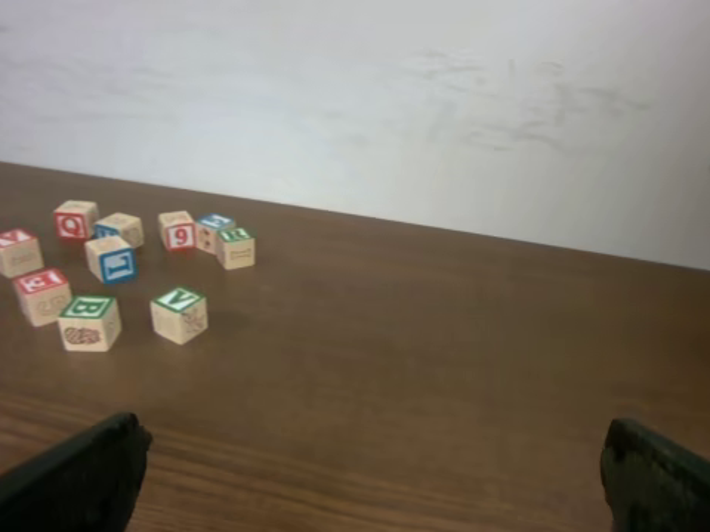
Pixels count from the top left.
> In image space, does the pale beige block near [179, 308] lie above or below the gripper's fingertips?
above
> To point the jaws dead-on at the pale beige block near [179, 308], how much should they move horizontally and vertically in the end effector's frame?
148 millimetres to the left; 111 millimetres down
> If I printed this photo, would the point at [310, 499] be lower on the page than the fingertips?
yes
